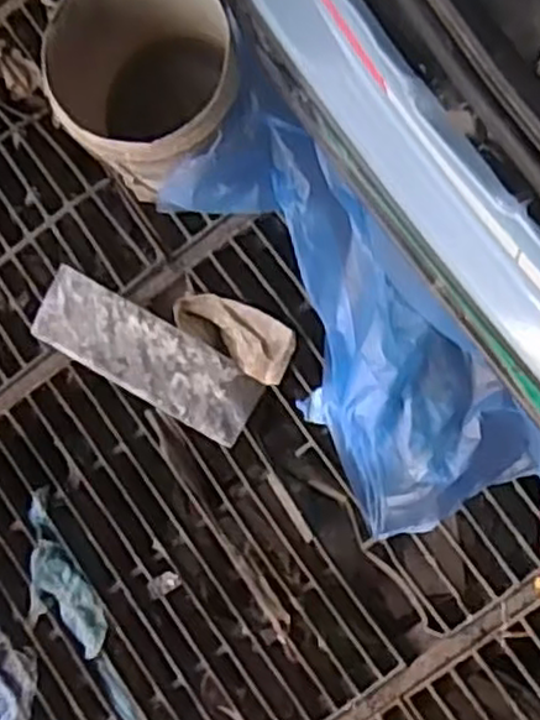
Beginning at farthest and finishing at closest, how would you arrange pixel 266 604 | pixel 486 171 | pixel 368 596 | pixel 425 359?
pixel 368 596, pixel 266 604, pixel 425 359, pixel 486 171

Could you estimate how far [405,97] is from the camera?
66.3 cm

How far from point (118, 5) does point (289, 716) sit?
106.8 cm

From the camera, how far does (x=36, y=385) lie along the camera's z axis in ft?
4.666

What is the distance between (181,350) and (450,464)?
1.541ft

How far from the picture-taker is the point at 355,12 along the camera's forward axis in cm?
67.5

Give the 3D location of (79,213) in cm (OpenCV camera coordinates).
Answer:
(-30.9, -23.9, 145.0)

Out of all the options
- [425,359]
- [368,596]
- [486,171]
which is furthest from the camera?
[368,596]

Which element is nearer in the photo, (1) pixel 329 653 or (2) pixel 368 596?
(1) pixel 329 653

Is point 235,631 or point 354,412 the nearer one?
point 354,412

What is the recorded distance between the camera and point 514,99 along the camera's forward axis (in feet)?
1.905

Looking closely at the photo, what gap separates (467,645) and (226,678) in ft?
1.233

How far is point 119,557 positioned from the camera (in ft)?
4.462

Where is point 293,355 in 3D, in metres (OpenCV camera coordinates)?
(0.038, -0.005, 1.307)

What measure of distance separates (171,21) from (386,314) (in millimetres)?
553

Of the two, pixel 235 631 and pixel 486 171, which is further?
pixel 235 631

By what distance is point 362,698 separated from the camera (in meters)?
1.239

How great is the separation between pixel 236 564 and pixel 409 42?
897mm

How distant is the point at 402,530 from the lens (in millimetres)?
1237

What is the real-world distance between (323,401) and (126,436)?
339mm

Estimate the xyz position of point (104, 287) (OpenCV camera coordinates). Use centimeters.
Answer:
(-26.3, -11.4, 140.9)

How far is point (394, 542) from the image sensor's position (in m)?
1.274

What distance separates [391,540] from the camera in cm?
126.2
